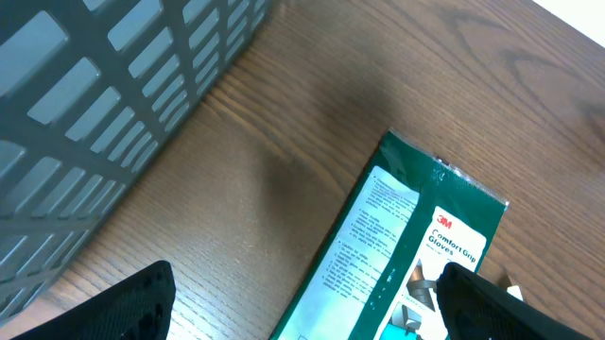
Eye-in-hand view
[request] How far forward, along the gripper's axis, is the green packet at 419,217 from the tips of the jaws?
[reply] ~16.3 cm.
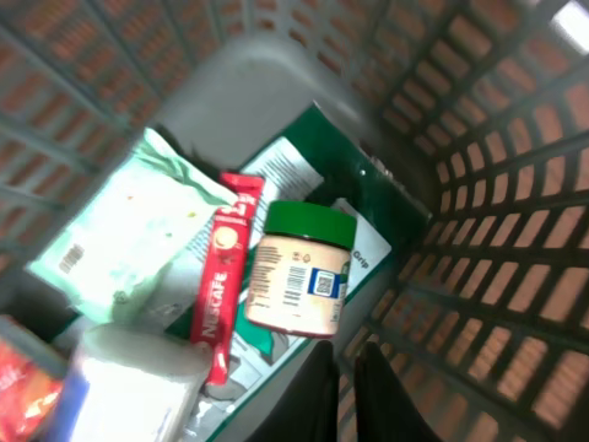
[request] How far forward, along the gripper's axis, is the pale green pouch at 158,200 from the tips of the jaws?
[reply] ~19.2 cm.
